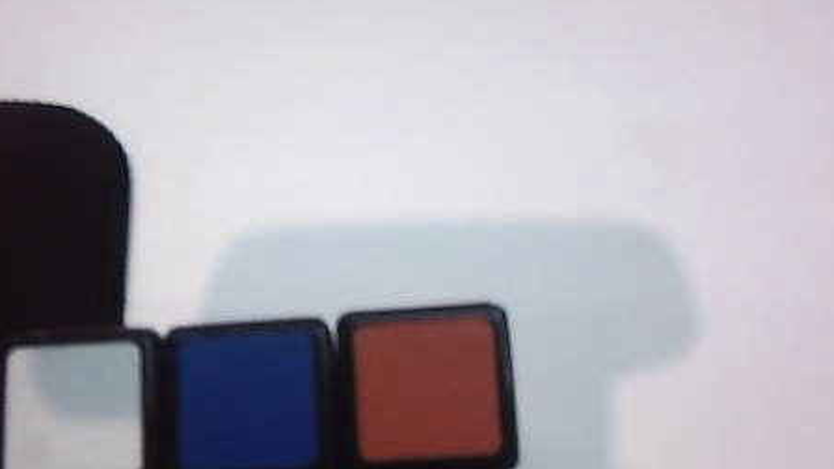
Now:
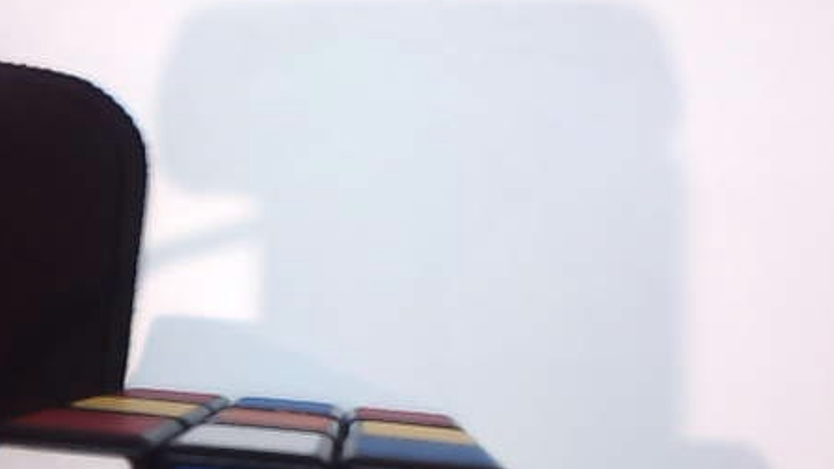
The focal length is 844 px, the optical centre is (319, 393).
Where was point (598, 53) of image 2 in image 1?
[542, 29]
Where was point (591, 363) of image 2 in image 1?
[587, 305]
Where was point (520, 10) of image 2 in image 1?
[465, 4]
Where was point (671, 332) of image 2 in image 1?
[659, 265]
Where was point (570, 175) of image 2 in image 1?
[535, 137]
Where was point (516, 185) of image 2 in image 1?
[486, 151]
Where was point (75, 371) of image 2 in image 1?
hidden
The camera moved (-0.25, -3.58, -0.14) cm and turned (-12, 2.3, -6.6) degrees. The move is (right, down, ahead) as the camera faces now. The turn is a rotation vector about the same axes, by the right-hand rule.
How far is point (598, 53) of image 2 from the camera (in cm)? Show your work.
In image 1: (542, 29)
Lens distortion: small
Corrected for the turn = (542, 29) rotated by (12, -2.3, 6.6) degrees = (586, -168)
Parallax in y = -168 - 53 = -221 px
Pixels from centre = -168 - 393 = -561 px
Depth = (focal length * move down - pixels from centre * move ahead) / parallax = (844 * (-3.58) - (-561) * (-0.14)) / (-221) = (-3021.52 - 78.54) / (-221) = -3100.06 / (-221) = 14.0 cm
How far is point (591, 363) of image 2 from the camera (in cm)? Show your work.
In image 1: (587, 305)
Lens distortion: small
Corrected for the turn = (587, 305) rotated by (12, -2.3, 6.6) degrees = (579, 153)
Parallax in y = 153 - 363 = -210 px
Pixels from centre = 153 - 393 = -240 px
Depth = (focal length * move down - pixels from centre * move ahead) / parallax = (844 * (-3.58) - (-240) * (-0.14)) / (-210) = (-3021.52 - 33.6) / (-210) = -3055.12 / (-210) = 14.5 cm
